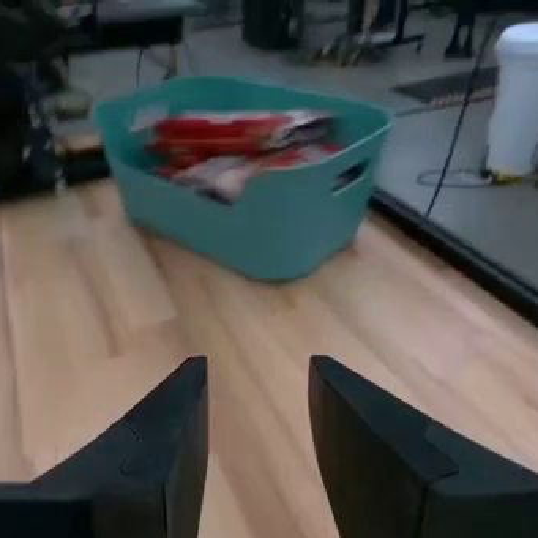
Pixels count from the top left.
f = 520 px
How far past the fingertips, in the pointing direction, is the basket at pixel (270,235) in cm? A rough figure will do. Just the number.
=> 32
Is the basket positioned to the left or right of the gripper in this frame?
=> right
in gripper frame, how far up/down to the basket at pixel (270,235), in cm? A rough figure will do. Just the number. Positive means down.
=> 6
